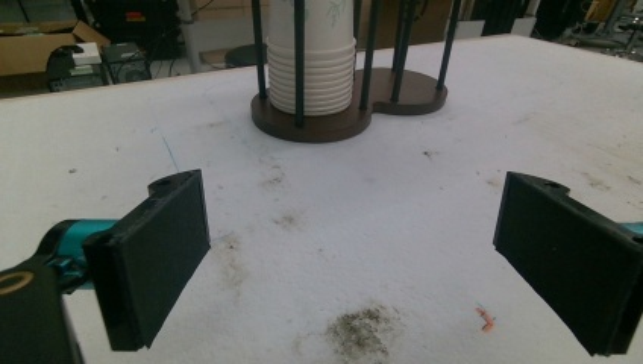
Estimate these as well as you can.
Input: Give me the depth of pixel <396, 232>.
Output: 18.1 cm
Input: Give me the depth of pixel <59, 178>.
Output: 20.8 cm
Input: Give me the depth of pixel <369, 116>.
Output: 28.1 cm
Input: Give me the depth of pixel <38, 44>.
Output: 165.0 cm
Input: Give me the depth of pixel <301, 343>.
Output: 12.9 cm
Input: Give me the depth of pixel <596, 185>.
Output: 22.6 cm
